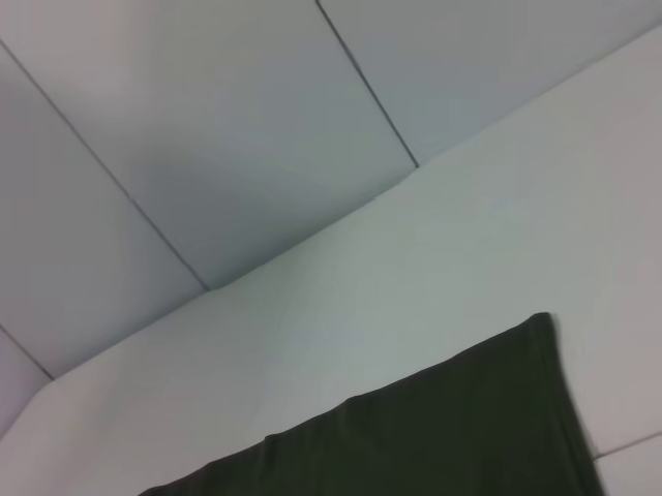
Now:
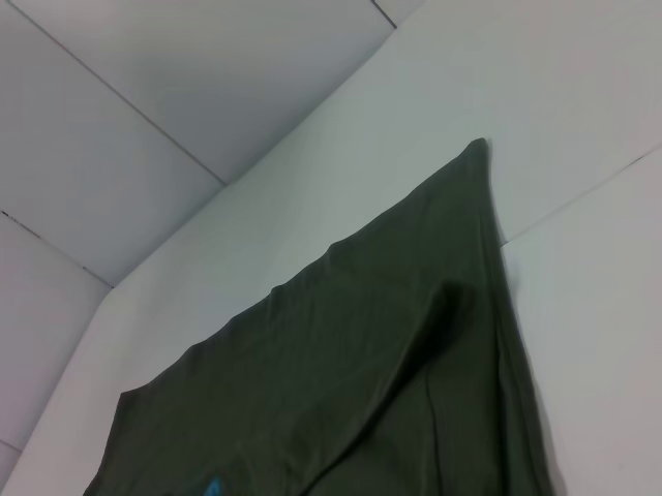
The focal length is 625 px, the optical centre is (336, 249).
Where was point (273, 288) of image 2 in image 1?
[267, 437]
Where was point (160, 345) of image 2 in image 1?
[106, 472]
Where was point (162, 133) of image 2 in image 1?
[152, 225]
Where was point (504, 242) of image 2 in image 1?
[597, 453]
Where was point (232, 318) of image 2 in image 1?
[207, 462]
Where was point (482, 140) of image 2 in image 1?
[546, 314]
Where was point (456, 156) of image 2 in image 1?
[512, 326]
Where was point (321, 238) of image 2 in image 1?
[331, 384]
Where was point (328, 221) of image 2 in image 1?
[340, 365]
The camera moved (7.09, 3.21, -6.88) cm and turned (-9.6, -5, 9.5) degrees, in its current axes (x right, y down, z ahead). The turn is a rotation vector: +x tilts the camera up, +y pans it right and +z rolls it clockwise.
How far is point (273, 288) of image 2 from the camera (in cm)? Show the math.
Match in image 1: (267, 437)
Lens distortion: small
With the camera's turn undone = (267, 437) rotated by (9.6, 5, -9.5) degrees = (345, 331)
Disparity in x = 345 - 273 = 72 px
Pixels from centre = 345 - 336 = 9 px
Depth = (focal length * move right - pixels from centre * move ahead) / disparity = (625 * 7.09 - 9 * (-6.88)) / 72 = (4431.25 - (-61.92)) / 72 = 4493.17 / 72 = 62.4 cm
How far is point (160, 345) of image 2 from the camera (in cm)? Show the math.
Match in image 1: (106, 472)
Lens distortion: small
With the camera's turn undone = (106, 472) rotated by (9.6, 5, -9.5) degrees = (204, 384)
Disparity in x = 204 - 160 = 44 px
Pixels from centre = 204 - 336 = -132 px
Depth = (focal length * move right - pixels from centre * move ahead) / disparity = (625 * 7.09 - (-132) * (-6.88)) / 44 = (4431.25 - 908.16) / 44 = 3523.09 / 44 = 80.1 cm
